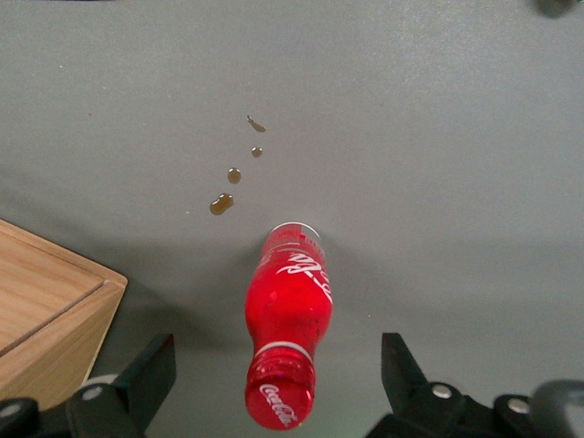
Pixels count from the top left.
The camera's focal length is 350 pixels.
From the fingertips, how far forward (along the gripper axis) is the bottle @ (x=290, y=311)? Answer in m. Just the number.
0.024

